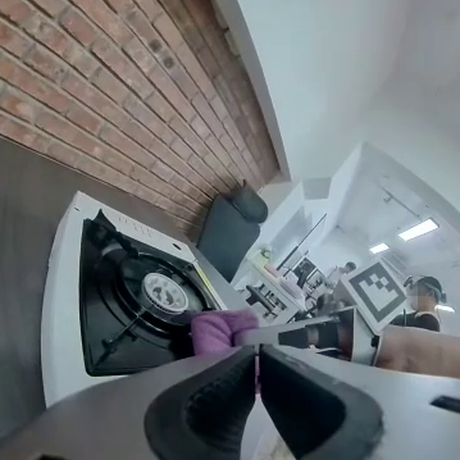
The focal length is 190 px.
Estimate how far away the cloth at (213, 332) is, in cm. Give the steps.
True span ≈ 7.0 cm
Edges: (190, 335), (255, 327)
Apparent span = √((255 − 190)² + (335 − 327)²) = 65 px
Distance = focal length × true span ÷ apparent span = 190 × 7.0 ÷ 65 = 20.5 cm
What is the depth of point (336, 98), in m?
1.004
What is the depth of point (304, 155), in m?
1.252
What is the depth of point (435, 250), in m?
3.104
